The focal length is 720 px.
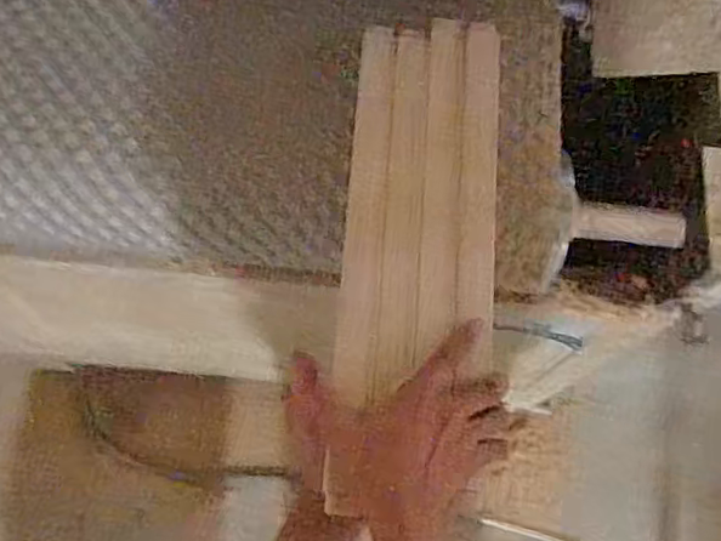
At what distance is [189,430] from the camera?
157.7cm

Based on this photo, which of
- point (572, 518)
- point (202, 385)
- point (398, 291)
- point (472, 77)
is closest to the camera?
point (398, 291)

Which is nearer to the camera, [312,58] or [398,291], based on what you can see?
[398,291]

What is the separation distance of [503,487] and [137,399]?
2.643 feet

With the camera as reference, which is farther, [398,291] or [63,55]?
[63,55]

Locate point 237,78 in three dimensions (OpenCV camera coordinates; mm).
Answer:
(-111, -173, 648)

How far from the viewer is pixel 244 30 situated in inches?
26.04

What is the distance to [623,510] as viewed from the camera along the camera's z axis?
1.454 metres

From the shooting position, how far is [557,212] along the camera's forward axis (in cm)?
63.1

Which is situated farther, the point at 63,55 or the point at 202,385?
the point at 202,385

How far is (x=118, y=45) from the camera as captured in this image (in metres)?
0.664

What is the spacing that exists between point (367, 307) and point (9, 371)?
1196 millimetres

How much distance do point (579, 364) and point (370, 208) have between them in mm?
1024

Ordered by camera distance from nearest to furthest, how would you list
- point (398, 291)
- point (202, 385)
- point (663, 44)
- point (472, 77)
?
point (398, 291) → point (472, 77) → point (663, 44) → point (202, 385)

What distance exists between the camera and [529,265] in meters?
0.649

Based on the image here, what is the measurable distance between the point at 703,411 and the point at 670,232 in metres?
0.975

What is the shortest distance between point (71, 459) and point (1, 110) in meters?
1.110

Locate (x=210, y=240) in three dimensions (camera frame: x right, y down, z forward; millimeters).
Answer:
(-136, -27, 654)

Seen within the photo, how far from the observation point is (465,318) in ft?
1.841

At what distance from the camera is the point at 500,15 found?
675 millimetres

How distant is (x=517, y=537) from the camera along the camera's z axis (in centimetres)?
141.0

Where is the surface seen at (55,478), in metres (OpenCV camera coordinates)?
(-0.665, 0.453, 1.566)

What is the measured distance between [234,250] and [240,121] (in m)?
0.115
